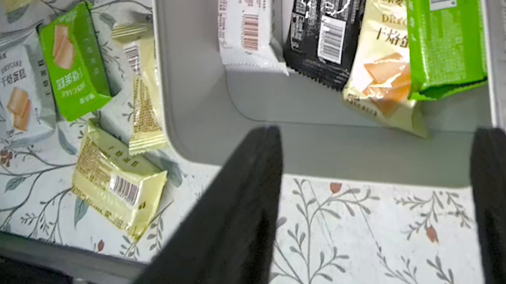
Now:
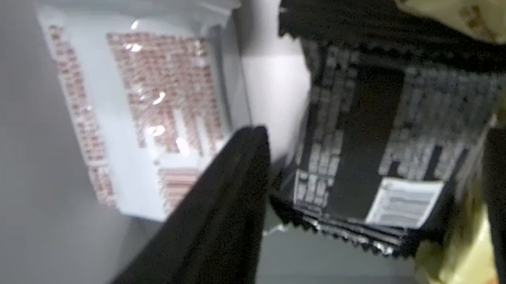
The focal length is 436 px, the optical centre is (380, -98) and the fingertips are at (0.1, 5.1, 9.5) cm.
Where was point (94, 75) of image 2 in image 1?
out of view
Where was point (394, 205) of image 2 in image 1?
[328, 37]
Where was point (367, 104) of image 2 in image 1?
out of view
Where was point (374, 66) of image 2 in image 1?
out of view
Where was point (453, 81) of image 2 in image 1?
out of view
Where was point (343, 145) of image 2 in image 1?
out of view
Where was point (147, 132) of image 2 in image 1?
out of view
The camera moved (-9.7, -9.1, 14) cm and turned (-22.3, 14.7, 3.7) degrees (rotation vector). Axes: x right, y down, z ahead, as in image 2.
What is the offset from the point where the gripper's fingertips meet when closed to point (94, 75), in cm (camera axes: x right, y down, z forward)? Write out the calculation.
Match in image 1: out of view, so can't triangulate
Estimated depth ≈ 9.8 cm
Right of the camera ≈ -6.5 cm
Down from the camera ≈ 3.7 cm
Offset = (right, down, depth) − fingertips = (-6.5, 3.7, 9.8) − (0.1, 5.1, 9.5) = (-6.6, -1.4, 0.3) cm
If I closed now, would that point be between the fingertips? no
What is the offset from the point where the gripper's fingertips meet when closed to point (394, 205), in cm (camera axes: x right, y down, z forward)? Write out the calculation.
Match in image 1: (328, 37)
Lens distortion: small
With the camera's turn undone = (328, 37) rotated by (22.3, -14.7, -3.7) degrees = (216, -128)
Disparity in y = -128 − 205 = -333 px
Pixels from centre = -128 − (-98) = -30 px
Depth = (focal length × move down − pixels from centre × move ahead) ÷ disparity = (436 × (-9.1) − (-30) × 14) ÷ (-333) = (-3967.6 − (-420)) ÷ (-333) = -3547.6 ÷ (-333) = 10.7 cm
Right of the camera ≈ 0.4 cm
Down from the camera ≈ 7.0 cm
Offset = (right, down, depth) − fingertips = (0.4, 7.0, 10.7) − (0.1, 5.1, 9.5) = (0.3, 1.9, 1.2) cm
If I closed now, would that point be between the fingertips? no
